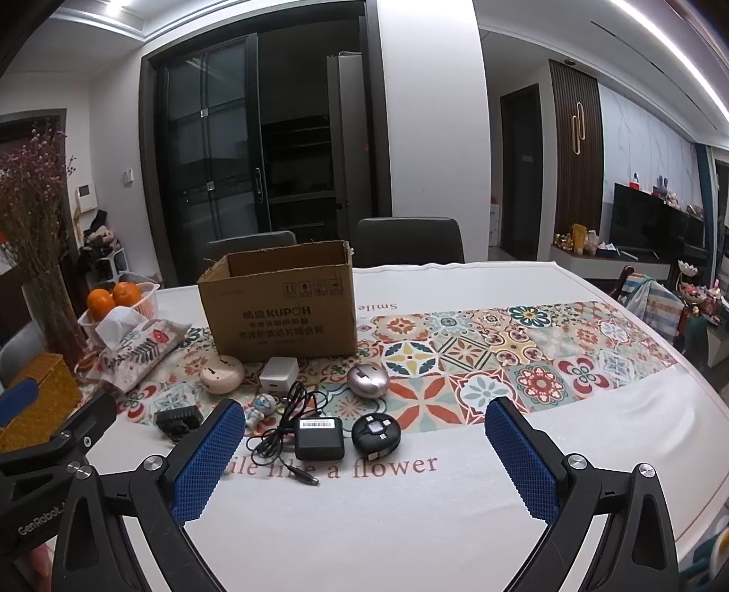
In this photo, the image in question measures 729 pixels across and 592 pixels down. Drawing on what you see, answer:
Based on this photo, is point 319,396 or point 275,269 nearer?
point 319,396

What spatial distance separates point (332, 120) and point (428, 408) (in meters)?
1.727

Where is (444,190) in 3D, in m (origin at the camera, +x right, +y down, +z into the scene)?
(0.442, -0.588, 1.504)

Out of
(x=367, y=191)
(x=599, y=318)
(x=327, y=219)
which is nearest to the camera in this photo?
(x=599, y=318)

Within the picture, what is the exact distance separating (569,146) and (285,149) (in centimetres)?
246.2

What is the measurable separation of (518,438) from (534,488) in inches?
0.74

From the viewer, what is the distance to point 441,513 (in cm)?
20.3

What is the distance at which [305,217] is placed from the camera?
1.866 meters

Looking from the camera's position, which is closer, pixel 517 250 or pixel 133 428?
pixel 133 428

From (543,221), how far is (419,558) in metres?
3.104

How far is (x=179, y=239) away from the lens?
1653mm

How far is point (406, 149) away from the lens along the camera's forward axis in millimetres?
1407

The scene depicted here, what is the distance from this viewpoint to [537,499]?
0.190ft

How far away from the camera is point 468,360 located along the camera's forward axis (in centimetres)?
41.1

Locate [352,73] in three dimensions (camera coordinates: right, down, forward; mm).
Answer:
(-72, -1352, 1386)

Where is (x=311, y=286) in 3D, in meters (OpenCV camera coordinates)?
(-0.072, -0.013, 0.388)

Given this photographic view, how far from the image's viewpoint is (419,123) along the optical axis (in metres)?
1.344

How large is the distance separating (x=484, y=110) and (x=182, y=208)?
1.929m

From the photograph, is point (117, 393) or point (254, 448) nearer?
point (254, 448)

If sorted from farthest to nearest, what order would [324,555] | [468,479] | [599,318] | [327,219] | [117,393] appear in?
[327,219] → [599,318] → [117,393] → [468,479] → [324,555]

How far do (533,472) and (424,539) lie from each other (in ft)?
0.641

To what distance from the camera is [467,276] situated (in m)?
0.722

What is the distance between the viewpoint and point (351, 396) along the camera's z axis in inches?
14.22
